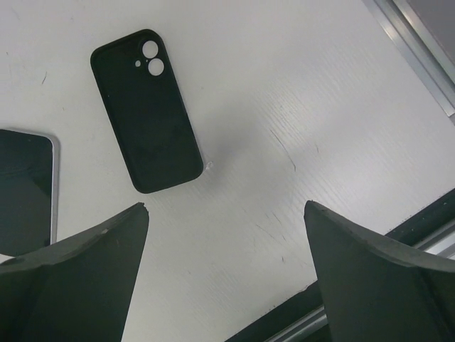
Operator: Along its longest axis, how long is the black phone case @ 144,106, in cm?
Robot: Around 15.2 cm, longest side.
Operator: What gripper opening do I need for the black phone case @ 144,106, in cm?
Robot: Maybe 7.7 cm.
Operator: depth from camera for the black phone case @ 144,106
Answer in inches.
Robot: Approximately 10.9 in.
